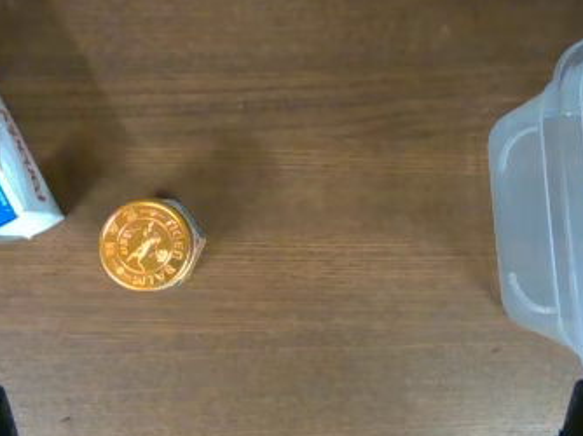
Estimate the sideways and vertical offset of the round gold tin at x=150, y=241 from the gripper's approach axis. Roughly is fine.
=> Left: 6 cm / down: 4 cm
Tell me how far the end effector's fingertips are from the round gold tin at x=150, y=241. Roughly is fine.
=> About 16 cm
